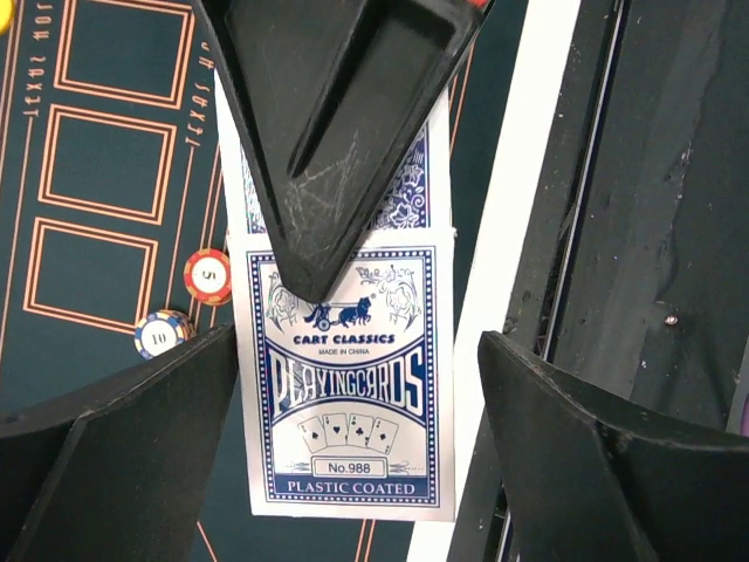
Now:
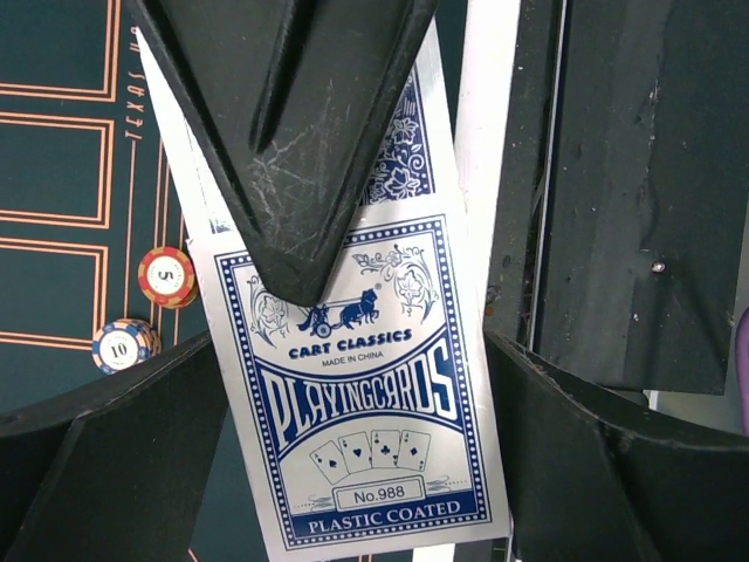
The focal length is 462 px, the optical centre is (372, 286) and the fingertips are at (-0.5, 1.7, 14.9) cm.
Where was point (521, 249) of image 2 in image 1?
[541, 287]
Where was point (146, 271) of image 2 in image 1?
[192, 269]
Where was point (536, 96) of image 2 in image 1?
[573, 144]
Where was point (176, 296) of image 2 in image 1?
[216, 295]
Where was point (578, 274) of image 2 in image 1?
[593, 317]
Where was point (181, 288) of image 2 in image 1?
[222, 289]
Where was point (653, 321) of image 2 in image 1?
[660, 370]
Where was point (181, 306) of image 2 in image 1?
[219, 304]
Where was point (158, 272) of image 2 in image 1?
[202, 271]
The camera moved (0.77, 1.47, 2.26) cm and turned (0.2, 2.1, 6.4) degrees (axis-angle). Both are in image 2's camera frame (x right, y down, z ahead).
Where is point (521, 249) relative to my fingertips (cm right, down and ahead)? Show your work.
Same point in image 1: (541, 287)
Lens distortion: small
Corrected for the turn = (541, 287) rotated by (-0.2, -2.1, -6.4) degrees = (521, 271)
Disparity in y = 271 - 249 = 22 px
Pixels from centre = 271 - 286 = -15 px
Depth = (focal length * move down - pixels from centre * move ahead) / disparity = (462 * 1.47 - (-15) * 2.26) / 22 = (679.14 - (-33.9)) / 22 = 713.04 / 22 = 32.4 cm
Right of the camera = (x - centre x) * depth / focal length = (521 - 372) * 32.4 / 462 = 10.4 cm
Down from the camera = (y - centre y) * depth / focal length = (249 - 286) * 32.4 / 462 = -2.6 cm
Offset = (right, down, depth) - fingertips = (10.4, -2.6, 32.4) - (-0.5, 1.7, 14.9) = (10.9, -4.3, 17.5) cm
Would closing now pinch that exact spot? no
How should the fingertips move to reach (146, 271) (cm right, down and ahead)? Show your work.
Same point in image 1: (192, 269)
Lens distortion: small
Corrected for the turn = (192, 269) rotated by (-0.2, -2.1, -6.4) degrees = (172, 292)
Disparity in x = 172 - 146 = 26 px
Pixels from centre = 172 - 372 = -200 px
Depth = (focal length * move right - pixels from centre * move ahead) / disparity = (462 * 0.77 - (-200) * 2.26) / 26 = (355.74 - (-452)) / 26 = 807.74 / 26 = 31.1 cm
Right of the camera = (x - centre x) * depth / focal length = (146 - 372) * 31.1 / 462 = -15.2 cm
Down from the camera = (y - centre y) * depth / focal length = (271 - 286) * 31.1 / 462 = -1.0 cm
Offset = (right, down, depth) - fingertips = (-15.2, -1.0, 31.1) - (-0.5, 1.7, 14.9) = (-14.7, -2.7, 16.2) cm
Would closing now pinch that exact spot? no
